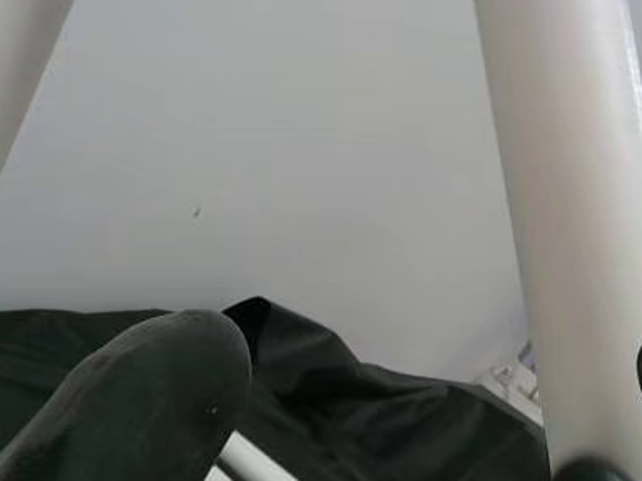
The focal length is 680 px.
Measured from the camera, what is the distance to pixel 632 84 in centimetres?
13.4

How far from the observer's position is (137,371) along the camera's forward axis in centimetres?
7.8

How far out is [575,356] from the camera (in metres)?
0.116

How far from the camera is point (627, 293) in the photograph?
116 mm

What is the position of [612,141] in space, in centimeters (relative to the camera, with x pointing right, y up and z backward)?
(5.5, 1.9, -12.6)

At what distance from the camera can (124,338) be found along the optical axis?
0.095 m

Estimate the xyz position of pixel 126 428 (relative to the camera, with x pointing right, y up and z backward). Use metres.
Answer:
(-0.019, -0.019, -0.069)

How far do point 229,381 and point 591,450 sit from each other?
0.062 metres

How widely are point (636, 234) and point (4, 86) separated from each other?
0.569ft

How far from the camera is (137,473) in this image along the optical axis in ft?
0.217

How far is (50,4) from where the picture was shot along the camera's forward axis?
0.203m

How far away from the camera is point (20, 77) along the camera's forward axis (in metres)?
0.208

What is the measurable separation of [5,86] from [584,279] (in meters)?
0.168

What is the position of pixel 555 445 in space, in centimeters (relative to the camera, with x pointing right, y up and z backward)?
(4.2, -3.6, -11.5)

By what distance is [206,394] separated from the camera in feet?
0.269
